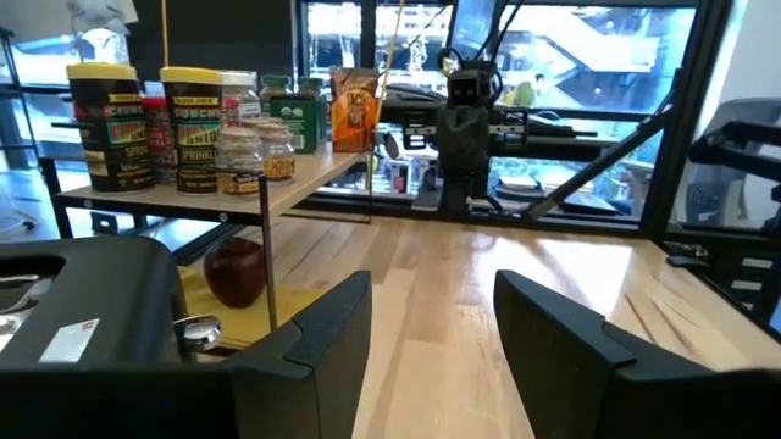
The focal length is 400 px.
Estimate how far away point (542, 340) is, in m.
0.077
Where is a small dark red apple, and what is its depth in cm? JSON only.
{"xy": [234, 261], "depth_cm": 42.1}
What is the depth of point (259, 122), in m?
0.401
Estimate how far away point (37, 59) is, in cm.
345.8
